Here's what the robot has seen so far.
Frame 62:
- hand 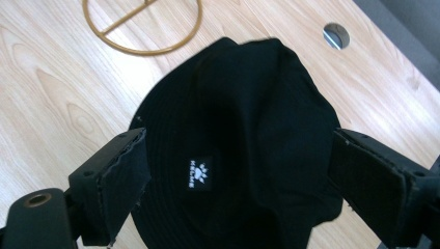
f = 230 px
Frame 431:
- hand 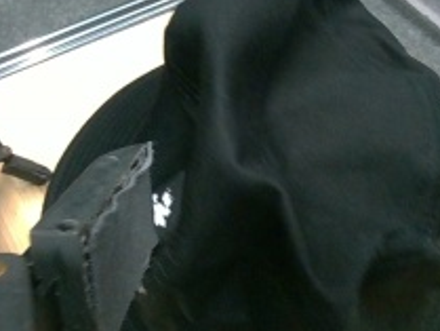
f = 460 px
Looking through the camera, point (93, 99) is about 51.3 centimetres away.
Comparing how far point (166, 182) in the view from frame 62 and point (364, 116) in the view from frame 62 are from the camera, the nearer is point (166, 182) in the view from frame 62.
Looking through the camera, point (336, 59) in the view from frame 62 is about 36.5 centimetres away.
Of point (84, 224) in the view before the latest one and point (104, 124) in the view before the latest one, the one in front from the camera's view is point (84, 224) in the view before the latest one.
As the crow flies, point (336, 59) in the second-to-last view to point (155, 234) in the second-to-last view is 36.7 centimetres.
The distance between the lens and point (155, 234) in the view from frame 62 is 25.1 centimetres.
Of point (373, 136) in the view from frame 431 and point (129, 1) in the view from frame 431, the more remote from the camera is point (129, 1) in the view from frame 431.
